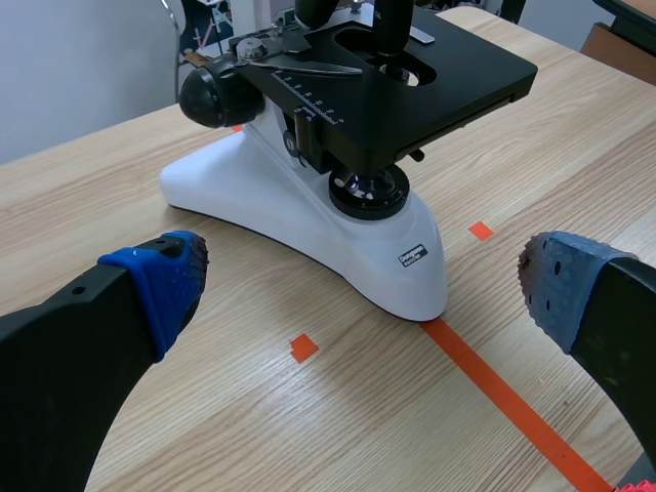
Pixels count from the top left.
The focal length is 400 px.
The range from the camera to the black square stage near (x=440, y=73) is 23 centimeters.
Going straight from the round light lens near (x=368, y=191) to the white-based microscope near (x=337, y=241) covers 5 centimeters.
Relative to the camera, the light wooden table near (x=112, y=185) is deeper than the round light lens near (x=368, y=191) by 13 centimeters.
